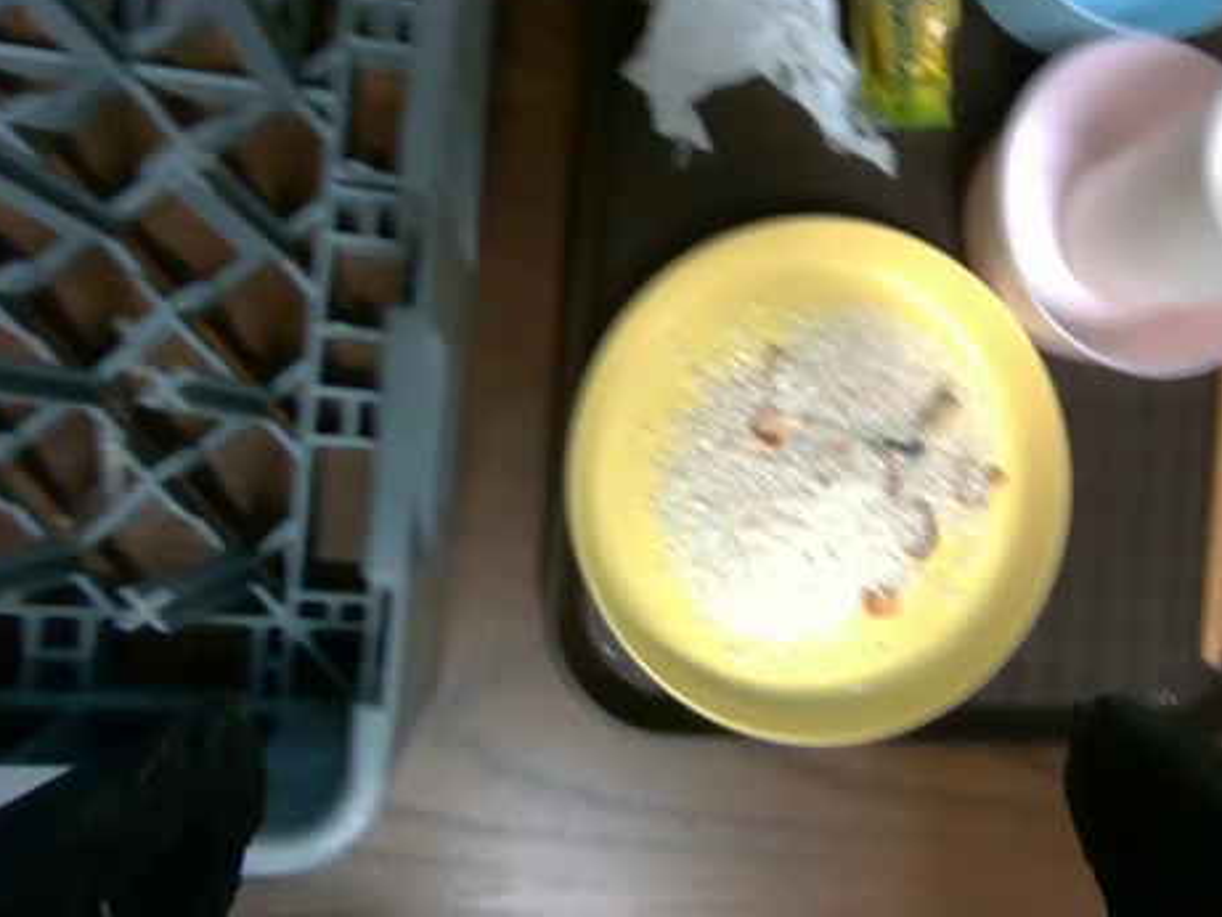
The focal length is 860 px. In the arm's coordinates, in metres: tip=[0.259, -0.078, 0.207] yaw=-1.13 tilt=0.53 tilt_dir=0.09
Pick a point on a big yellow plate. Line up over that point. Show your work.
Big yellow plate: pixel (841, 693)
Spot straight below the gripper: (533, 561)
Offset right in the picture ≈ 0.114 m
Offset up in the picture ≈ -0.049 m
Picture right, in the arm's axes = (cos(yaw), sin(yaw)) = (cos(-1.13), sin(-1.13)) = (0.427, -0.904)
Picture up, in the arm's axes = (-sin(yaw), cos(yaw)) = (0.904, 0.427)
Move = offset right · picture right + offset up · picture up = 0.114 · (0.427, -0.904) + (-0.049) · (0.904, 0.427) = (0.004, -0.124) m
Target = tip + move = (0.259, -0.078) + (0.004, -0.124) = (0.263, -0.202) m
Length of the move = √(0.004² + (-0.124)²) = 0.124 m
Lined up before the move (within 0.02 m)? 0.124 ≥ 0.02, so no
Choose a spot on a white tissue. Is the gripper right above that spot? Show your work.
White tissue: pixel (740, 14)
Spot straight below the gripper: (533, 561)
Offset right in the picture ≈ 0.067 m
Offset up in the picture ≈ 0.191 m
Picture right, in the arm's axes = (cos(yaw), sin(yaw)) = (cos(-1.13), sin(-1.13)) = (0.427, -0.904)
Picture up, in the arm's axes = (-sin(yaw), cos(yaw)) = (0.904, 0.427)
Move = offset right · picture right + offset up · picture up = 0.067 · (0.427, -0.904) + 0.191 · (0.904, 0.427) = (0.201, 0.021) m
Target = tip + move = (0.259, -0.078) + (0.201, 0.021) = (0.460, -0.057) m
Length of the move = √(0.201² + 0.021²) = 0.202 m
Lined up (within 0.02 m)? 0.202 ≥ 0.02, so no
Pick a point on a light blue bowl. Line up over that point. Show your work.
Light blue bowl: pixel (1058, 3)
Spot straight below the gripper: (533, 561)
Offset right in the picture ≈ 0.175 m
Offset up in the picture ≈ 0.196 m
Picture right, in the arm's axes = (cos(yaw), sin(yaw)) = (cos(-1.13), sin(-1.13)) = (0.427, -0.904)
Picture up, in the arm's axes = (-sin(yaw), cos(yaw)) = (0.904, 0.427)
Move = offset right · picture right + offset up · picture up = 0.175 · (0.427, -0.904) + 0.196 · (0.904, 0.427) = (0.252, -0.075) m
Target = tip + move = (0.259, -0.078) + (0.252, -0.075) = (0.511, -0.153) m
Length of the move = √(0.252² + (-0.075)²) = 0.263 m
Lined up before the move (within 0.02 m)? 0.263 ≥ 0.02, so no
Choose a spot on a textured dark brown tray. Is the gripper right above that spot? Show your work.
Textured dark brown tray: pixel (1159, 629)
Spot straight below the gripper: (533, 561)
Offset right in the picture ≈ 0.253 m
Offset up in the picture ≈ -0.030 m
Picture right, in the arm's axes = (cos(yaw), sin(yaw)) = (cos(-1.13), sin(-1.13)) = (0.427, -0.904)
Picture up, in the arm's axes = (-sin(yaw), cos(yaw)) = (0.904, 0.427)
Move = offset right · picture right + offset up · picture up = 0.253 · (0.427, -0.904) + (-0.030) · (0.904, 0.427) = (0.081, -0.242) m
Target = tip + move = (0.259, -0.078) + (0.081, -0.242) = (0.340, -0.320) m
Length of the move = √(0.081² + (-0.242)²) = 0.255 m
Lined up (within 0.02 m)? 0.255 ≥ 0.02, so no
